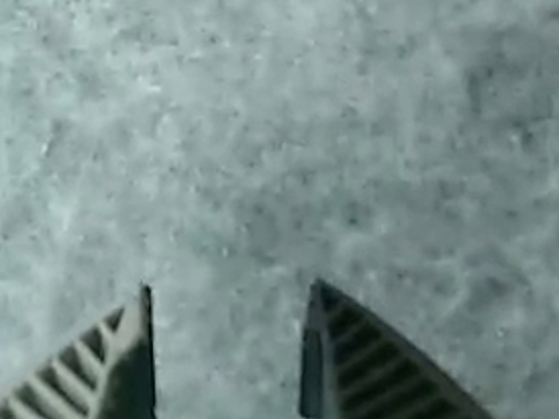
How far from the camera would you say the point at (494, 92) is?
14.6 cm
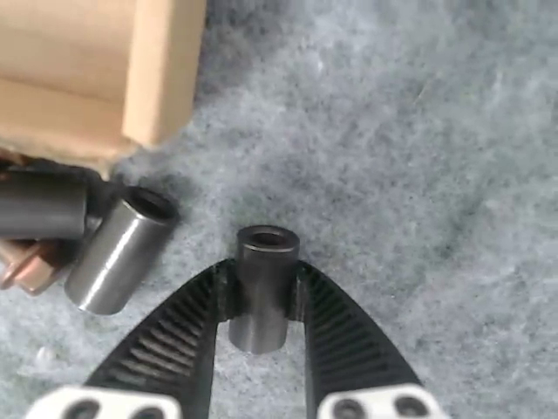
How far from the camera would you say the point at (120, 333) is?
13.1 cm
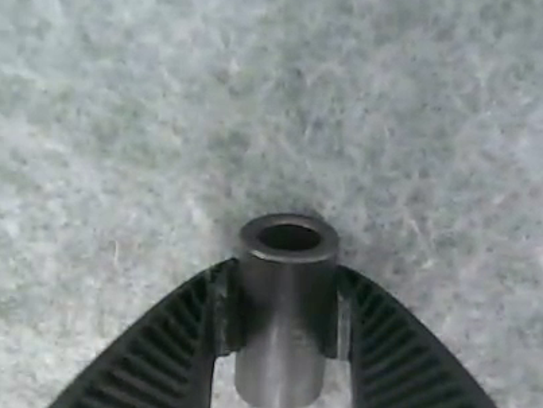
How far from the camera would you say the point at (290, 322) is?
11.1 cm
